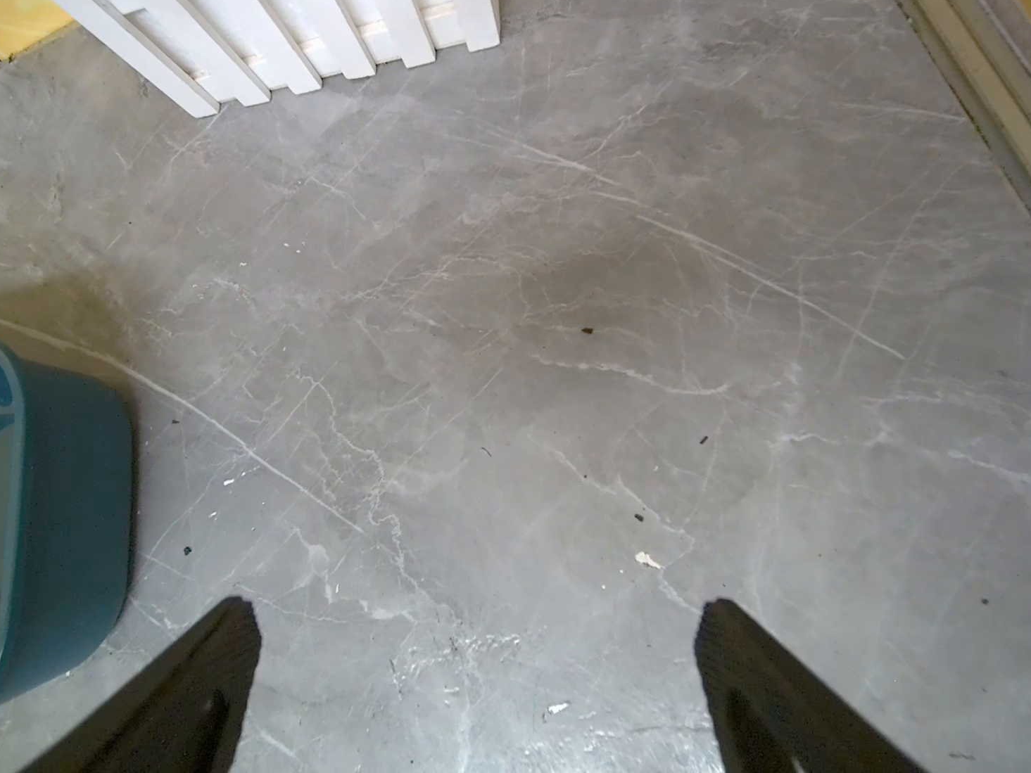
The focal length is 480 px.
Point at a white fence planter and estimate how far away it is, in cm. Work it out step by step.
Pixel: (245, 12)
Edge pixels: (79, 22), (498, 22)
Size in the image = 498 - 79 = 419 px
Actual size ≈ 21.3 cm
Distance = focal length · actual size / size in the image = 480 · 21.3 / 419 = 24.4 cm
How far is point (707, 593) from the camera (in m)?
0.193
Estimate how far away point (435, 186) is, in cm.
26.0
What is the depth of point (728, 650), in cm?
8.7
